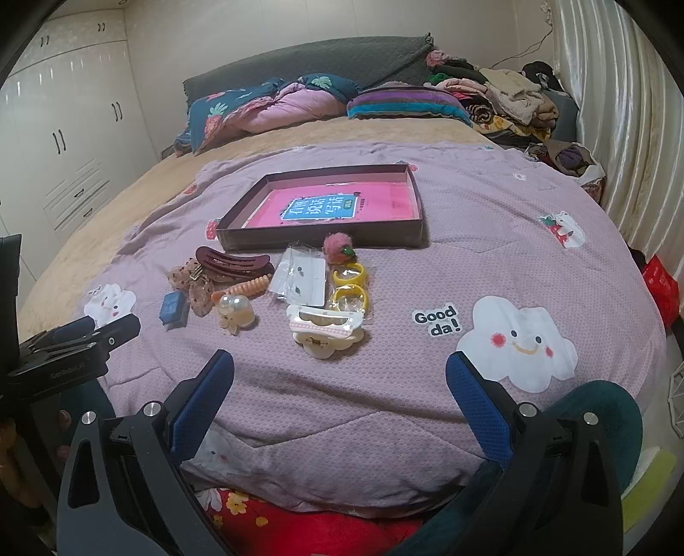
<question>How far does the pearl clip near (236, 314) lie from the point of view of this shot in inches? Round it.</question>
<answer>roughly 10 inches</answer>
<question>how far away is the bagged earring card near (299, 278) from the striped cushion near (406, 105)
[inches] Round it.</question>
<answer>roughly 47 inches</answer>
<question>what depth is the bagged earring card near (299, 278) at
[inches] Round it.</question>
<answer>roughly 11 inches</answer>
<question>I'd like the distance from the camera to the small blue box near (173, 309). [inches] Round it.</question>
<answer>roughly 11 inches</answer>
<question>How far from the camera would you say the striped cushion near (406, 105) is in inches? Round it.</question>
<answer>roughly 41 inches</answer>
